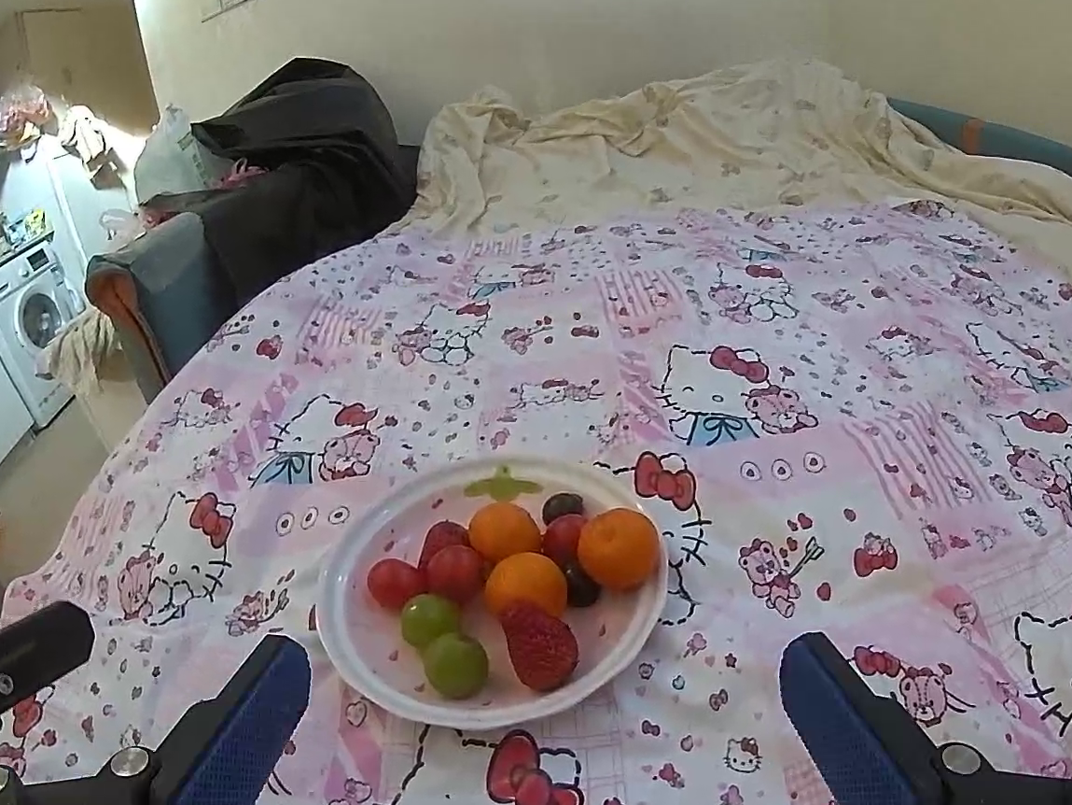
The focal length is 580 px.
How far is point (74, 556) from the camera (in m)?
0.360
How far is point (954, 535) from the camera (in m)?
0.271
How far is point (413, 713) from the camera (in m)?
0.245
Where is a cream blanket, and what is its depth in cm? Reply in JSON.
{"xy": [708, 135], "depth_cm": 114.7}
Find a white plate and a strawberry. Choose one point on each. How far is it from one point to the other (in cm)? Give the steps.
White plate: at (354, 649), depth ≈ 28.5 cm
Strawberry: at (540, 646), depth ≈ 26.3 cm
Gap in the image plane ≈ 10.0 cm
Depth gap = 28.5 − 26.3 = 2.2 cm
Distance = √(gap in the image plane² + depth gap²) = √(10.0² + 2.2²) = 10.2 cm
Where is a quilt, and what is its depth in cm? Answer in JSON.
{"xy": [848, 434], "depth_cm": 35.5}
